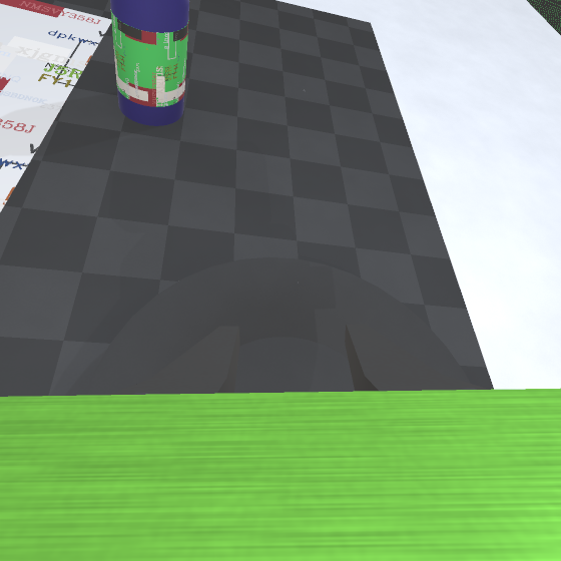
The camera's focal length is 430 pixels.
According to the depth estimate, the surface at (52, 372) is 18.9 centimetres from the camera.
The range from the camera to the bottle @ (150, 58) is 26.0 centimetres.
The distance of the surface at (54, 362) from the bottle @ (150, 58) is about 18.4 centimetres.
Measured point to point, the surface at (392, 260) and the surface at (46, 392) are 20.3 centimetres apart.
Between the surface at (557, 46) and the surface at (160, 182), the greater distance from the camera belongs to the surface at (557, 46).
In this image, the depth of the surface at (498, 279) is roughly 29.2 centimetres.
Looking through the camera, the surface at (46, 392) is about 18.4 centimetres away.
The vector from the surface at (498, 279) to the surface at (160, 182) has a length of 23.1 centimetres.
